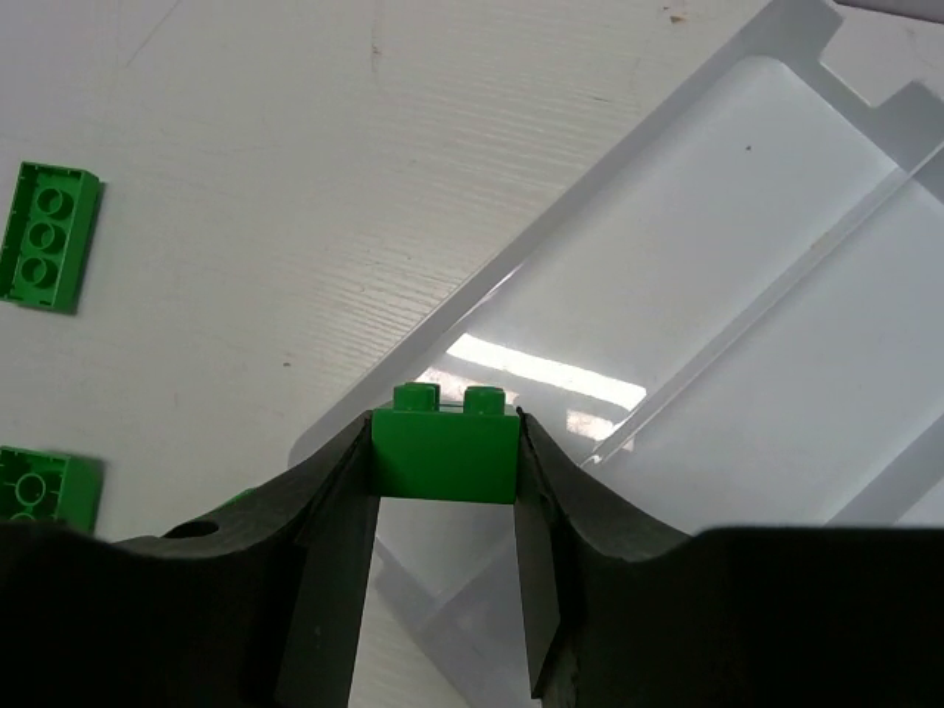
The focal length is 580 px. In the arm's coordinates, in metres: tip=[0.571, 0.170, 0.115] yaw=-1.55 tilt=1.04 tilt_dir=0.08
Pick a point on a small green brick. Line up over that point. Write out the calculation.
Small green brick: at (44, 487)
Spot straight below the gripper: (447, 427)
Error right in the image ≈ -0.177 m
Error up in the image ≈ -0.022 m
Image right, in the arm's axes = (cos(yaw), sin(yaw)) = (cos(-1.55), sin(-1.55)) = (0.021, -1.000)
Image up, in the arm's axes = (-sin(yaw), cos(yaw)) = (1.000, 0.021)
Move = error right × image right + error up × image up = -0.177 × (0.021, -1.000) + (-0.022) × (1.000, 0.021) = (-0.026, 0.177) m
New position = tip + move = (0.571, 0.170) + (-0.026, 0.177) = (0.545, 0.347) m
Length of the move = √((-0.026)² + 0.177²) = 0.179 m
Lined up to begin with (within 0.02 m)? 0.179 ≥ 0.02, so no
